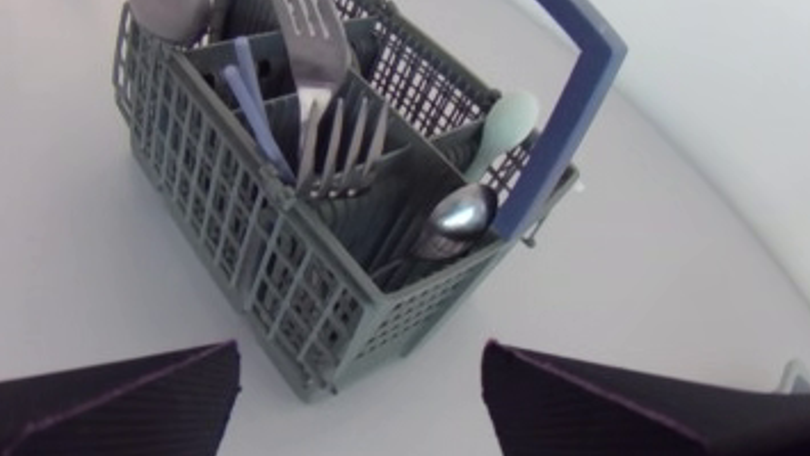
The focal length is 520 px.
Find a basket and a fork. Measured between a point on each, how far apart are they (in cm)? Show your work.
Basket: pixel (329, 288), depth ≈ 18.5 cm
Fork: pixel (320, 53), depth ≈ 16.7 cm
Difference across the image ≈ 8.0 cm
Depth difference = 18.5 - 16.7 = 1.8 cm
Straight-line distance = sqrt(difference across the image^2 + depth difference^2) = sqrt(8.0^2 + 1.8^2) = 8.2 cm
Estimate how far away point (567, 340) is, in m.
0.339
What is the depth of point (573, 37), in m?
0.153
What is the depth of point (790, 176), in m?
0.501
